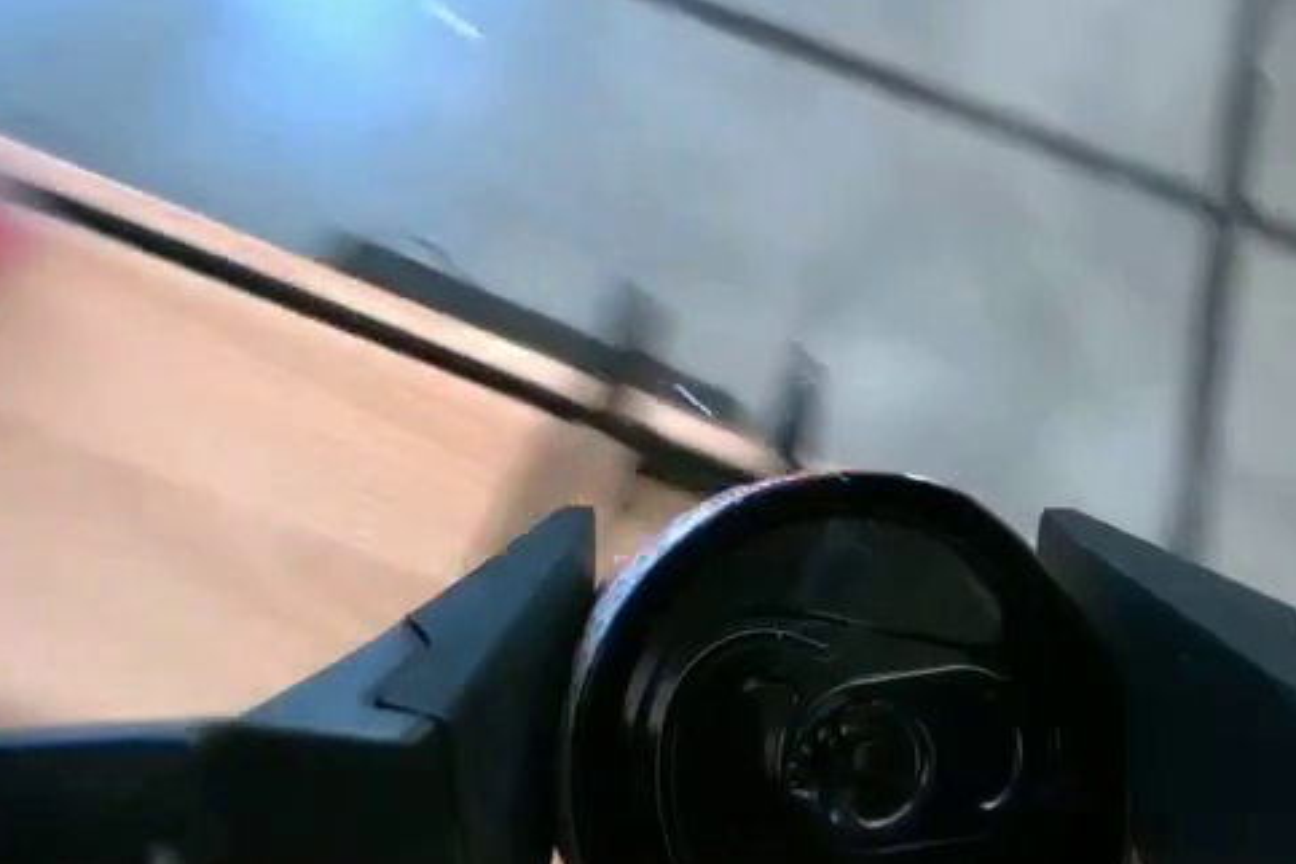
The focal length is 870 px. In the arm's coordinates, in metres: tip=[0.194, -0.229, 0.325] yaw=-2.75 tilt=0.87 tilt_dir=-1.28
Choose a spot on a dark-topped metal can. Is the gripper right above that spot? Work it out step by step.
Dark-topped metal can: pixel (843, 677)
Spot straight below the gripper: (847, 542)
Gap right in the image ~ -0.005 m
Gap up in the image ~ -0.021 m
Image right, in the arm's axes = (cos(yaw), sin(yaw)) = (cos(-2.75), sin(-2.75)) = (-0.924, -0.382)
Image up, in the arm's axes = (-sin(yaw), cos(yaw)) = (0.382, -0.924)
Move = gap right * image right + gap up * image up = -0.005 * (-0.924, -0.382) + (-0.021) * (0.382, -0.924) = (-0.003, 0.021) m
New position = tip + move = (0.194, -0.229) + (-0.003, 0.021) = (0.191, -0.208) m
Length of the move = sqrt((-0.003)**2 + 0.021**2) = 0.021 m
Lined up (within 0.02 m)? 0.021 >= 0.02, so no
